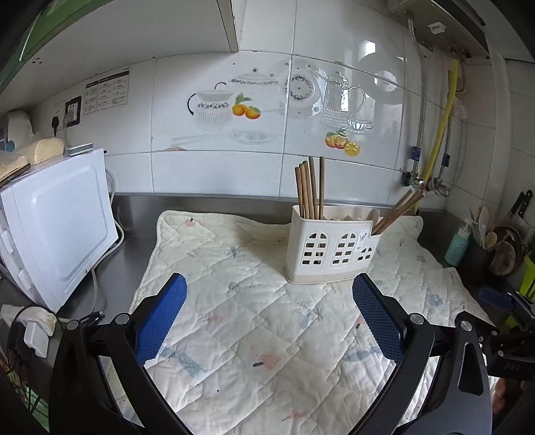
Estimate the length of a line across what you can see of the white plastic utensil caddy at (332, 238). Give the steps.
Physical span ≈ 15.7 cm
Opposite edges: (332, 281), (333, 205)
Span in pixels = √((333 − 332)² + (281 − 205)²) = 76 px
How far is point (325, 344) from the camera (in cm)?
26.2
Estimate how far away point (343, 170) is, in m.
0.50
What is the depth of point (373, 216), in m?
0.41
